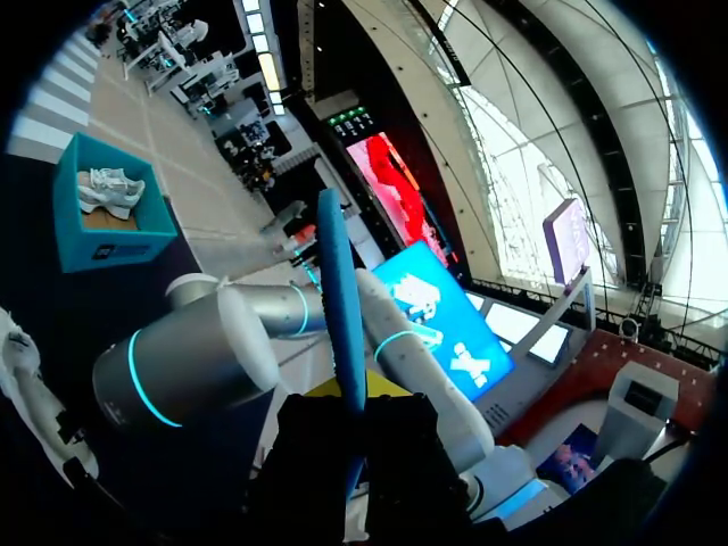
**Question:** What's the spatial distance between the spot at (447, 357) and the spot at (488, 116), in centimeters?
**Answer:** Close to 617.6 centimeters.

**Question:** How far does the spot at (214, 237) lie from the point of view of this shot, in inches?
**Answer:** It's 115.4 inches away.

